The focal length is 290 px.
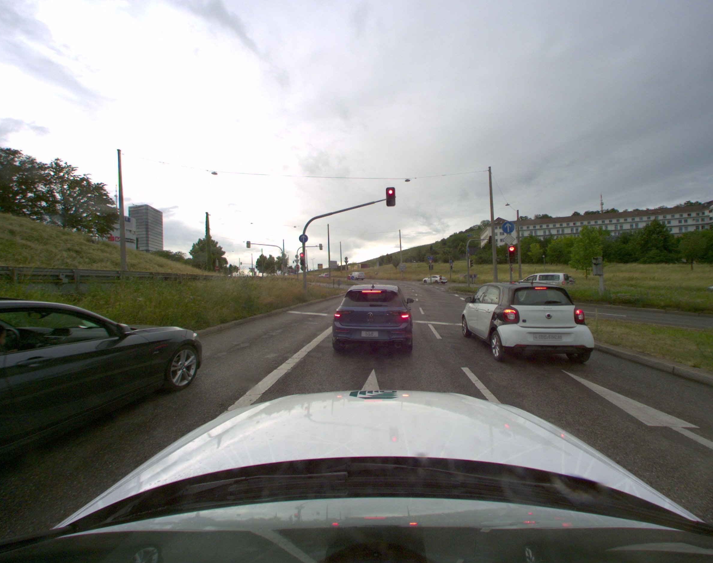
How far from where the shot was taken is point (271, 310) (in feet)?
43.3

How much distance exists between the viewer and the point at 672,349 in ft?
17.7

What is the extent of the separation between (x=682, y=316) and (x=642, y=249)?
3362 inches

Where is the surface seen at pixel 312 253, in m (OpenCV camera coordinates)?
(-2.95, -1.86, 19.57)

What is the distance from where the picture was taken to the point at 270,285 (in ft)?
52.1

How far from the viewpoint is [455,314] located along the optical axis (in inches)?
509

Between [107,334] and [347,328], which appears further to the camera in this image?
[347,328]

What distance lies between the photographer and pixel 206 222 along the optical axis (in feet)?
158

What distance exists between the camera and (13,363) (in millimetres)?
2388

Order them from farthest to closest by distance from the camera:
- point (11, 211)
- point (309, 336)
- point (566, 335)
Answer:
point (11, 211) > point (309, 336) > point (566, 335)

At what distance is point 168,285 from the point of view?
10744 millimetres

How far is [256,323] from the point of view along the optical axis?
34.3 ft

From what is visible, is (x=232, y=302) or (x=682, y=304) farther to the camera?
(x=682, y=304)

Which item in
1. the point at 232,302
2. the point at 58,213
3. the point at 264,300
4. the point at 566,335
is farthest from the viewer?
the point at 58,213

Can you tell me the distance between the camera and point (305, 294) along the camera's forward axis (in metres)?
17.5

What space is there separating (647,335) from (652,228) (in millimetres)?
89651

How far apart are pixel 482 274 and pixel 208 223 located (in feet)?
164

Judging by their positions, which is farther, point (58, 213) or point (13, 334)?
point (58, 213)

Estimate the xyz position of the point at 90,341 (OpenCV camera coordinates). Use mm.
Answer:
(-2743, 613, 3121)

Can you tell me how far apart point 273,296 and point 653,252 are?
91.8 metres

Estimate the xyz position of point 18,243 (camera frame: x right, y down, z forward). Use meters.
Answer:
(-25.57, -2.85, 23.12)

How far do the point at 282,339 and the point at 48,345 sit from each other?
4.76 metres

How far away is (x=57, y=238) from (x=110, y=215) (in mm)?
15065
